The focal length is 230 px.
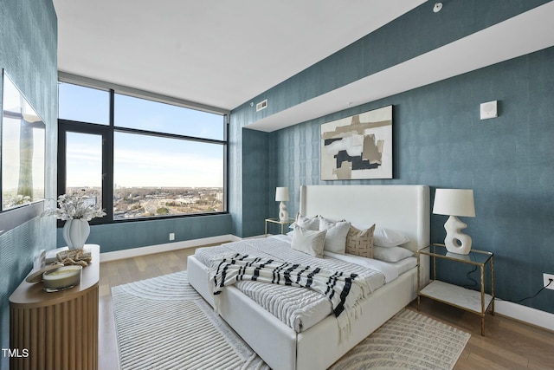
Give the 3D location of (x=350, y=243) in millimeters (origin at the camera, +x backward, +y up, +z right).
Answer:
(-2684, -667, 842)

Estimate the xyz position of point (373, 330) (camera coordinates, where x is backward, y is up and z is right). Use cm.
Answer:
(-199, -124, 82)

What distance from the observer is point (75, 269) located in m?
1.36

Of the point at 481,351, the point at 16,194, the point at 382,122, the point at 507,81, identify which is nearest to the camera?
the point at 16,194

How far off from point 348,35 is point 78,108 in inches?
160

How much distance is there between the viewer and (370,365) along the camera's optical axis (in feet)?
5.40

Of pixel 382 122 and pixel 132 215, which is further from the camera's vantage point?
pixel 132 215

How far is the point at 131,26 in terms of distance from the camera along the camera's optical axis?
2482mm

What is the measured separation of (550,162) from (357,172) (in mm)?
1846

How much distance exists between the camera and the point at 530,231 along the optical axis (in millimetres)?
2141

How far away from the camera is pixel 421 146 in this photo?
9.29 feet

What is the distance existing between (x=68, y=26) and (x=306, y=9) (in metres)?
2.52

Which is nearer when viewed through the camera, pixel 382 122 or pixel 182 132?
pixel 382 122

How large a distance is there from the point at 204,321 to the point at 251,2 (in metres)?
3.00

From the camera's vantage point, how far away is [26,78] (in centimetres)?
148

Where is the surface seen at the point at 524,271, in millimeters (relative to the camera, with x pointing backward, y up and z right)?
(-2168, -805, 2297)

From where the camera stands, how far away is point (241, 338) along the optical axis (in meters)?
1.94

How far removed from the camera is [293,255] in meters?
2.65

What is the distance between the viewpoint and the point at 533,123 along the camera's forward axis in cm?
212

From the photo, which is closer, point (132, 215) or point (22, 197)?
point (22, 197)

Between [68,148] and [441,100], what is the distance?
5173 millimetres

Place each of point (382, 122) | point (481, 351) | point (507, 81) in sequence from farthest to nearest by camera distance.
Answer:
1. point (382, 122)
2. point (507, 81)
3. point (481, 351)

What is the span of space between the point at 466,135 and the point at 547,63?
30.8 inches
